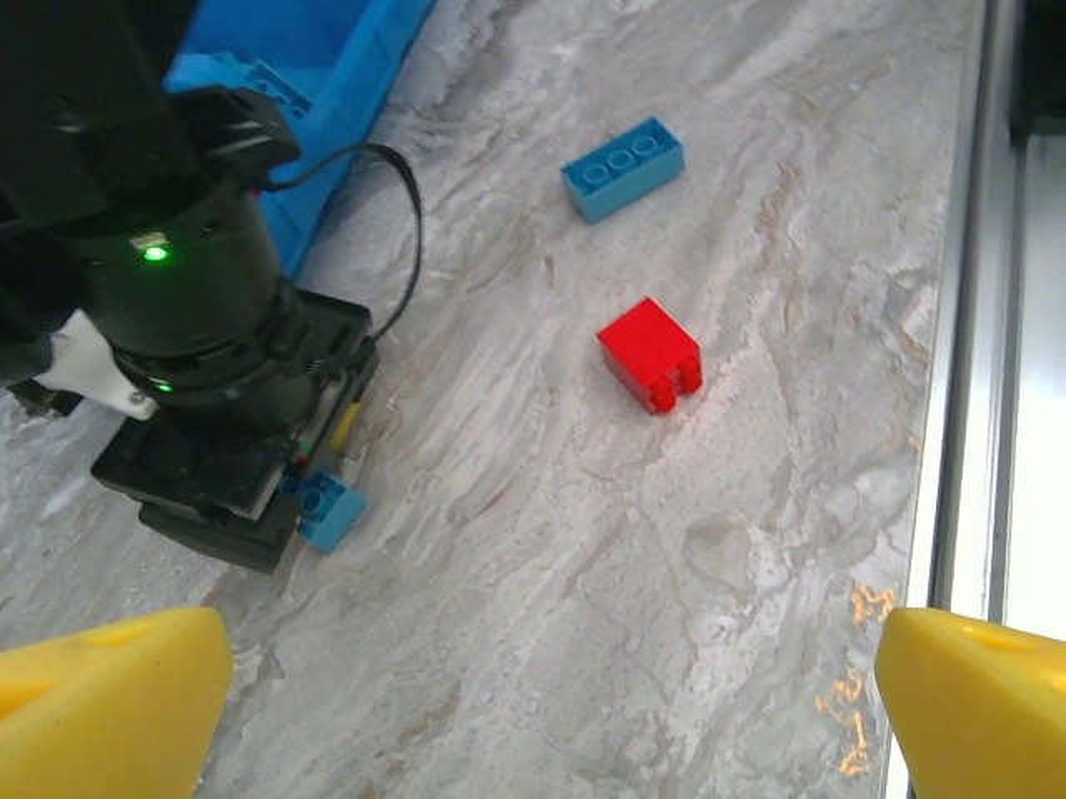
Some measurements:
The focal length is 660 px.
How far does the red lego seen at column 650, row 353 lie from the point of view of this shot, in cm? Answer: 29.7
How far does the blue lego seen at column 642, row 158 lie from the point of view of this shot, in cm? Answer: 36.7
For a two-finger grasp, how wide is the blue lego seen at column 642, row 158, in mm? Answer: 37
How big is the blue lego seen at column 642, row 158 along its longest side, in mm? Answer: 69
